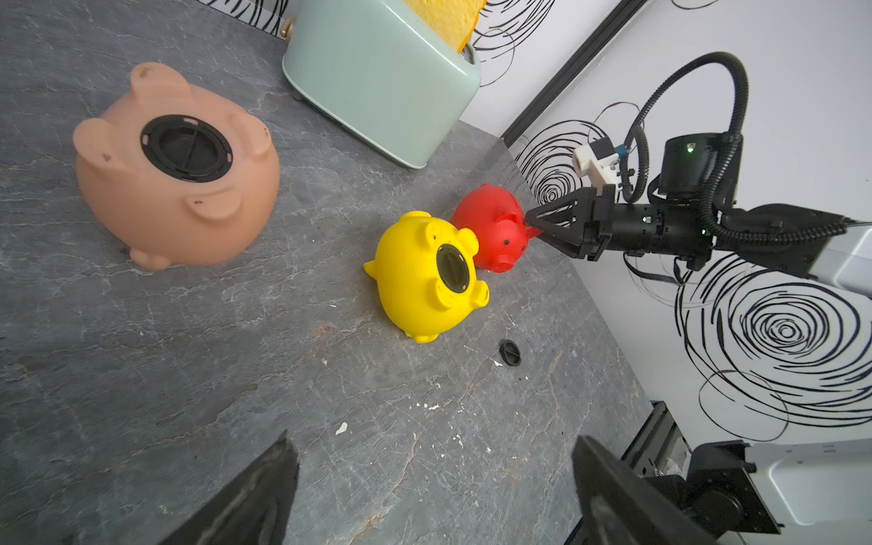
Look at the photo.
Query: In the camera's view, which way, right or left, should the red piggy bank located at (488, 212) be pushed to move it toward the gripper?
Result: Left.
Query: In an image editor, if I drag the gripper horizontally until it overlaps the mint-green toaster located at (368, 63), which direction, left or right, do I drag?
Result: Left.
